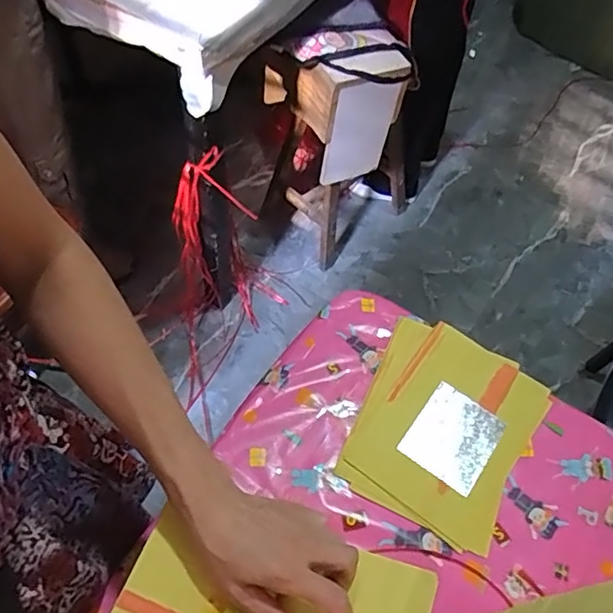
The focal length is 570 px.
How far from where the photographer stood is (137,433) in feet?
1.384

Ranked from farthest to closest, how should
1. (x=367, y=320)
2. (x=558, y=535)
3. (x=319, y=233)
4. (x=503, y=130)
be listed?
(x=503, y=130) > (x=319, y=233) > (x=367, y=320) > (x=558, y=535)

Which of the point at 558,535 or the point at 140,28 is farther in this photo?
the point at 140,28

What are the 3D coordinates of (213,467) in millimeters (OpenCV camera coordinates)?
(-72, 124, 442)

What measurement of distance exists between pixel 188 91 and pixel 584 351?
48.57 inches

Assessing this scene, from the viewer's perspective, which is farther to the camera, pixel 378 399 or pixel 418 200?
pixel 418 200

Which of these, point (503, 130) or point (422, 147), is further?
point (503, 130)

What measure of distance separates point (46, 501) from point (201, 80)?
0.756 m

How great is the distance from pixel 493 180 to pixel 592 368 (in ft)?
2.237

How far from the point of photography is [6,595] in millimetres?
382

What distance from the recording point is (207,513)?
1.387 ft

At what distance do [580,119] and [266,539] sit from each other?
6.981 feet

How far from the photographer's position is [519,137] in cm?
203.8

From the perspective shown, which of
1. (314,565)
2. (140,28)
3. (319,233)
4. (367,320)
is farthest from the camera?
(319,233)

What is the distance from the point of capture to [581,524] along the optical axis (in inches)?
24.48

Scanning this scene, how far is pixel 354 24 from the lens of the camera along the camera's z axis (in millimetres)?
1266

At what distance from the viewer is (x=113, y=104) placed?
173.2cm

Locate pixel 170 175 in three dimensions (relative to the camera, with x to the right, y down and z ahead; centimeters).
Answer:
(-43.7, -42.1, 183.0)

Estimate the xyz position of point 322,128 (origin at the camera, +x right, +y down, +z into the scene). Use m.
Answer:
(0.037, -0.411, 1.320)

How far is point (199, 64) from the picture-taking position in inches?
37.13

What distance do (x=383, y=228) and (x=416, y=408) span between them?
1.169 meters

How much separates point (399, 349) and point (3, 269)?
0.467 meters

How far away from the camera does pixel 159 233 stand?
1.911 m
